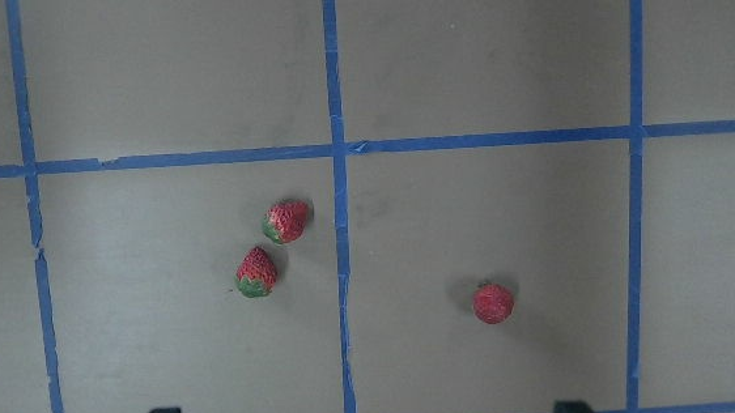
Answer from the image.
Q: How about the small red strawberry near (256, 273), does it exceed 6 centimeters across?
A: nope
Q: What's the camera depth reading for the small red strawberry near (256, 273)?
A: 46.3 centimeters
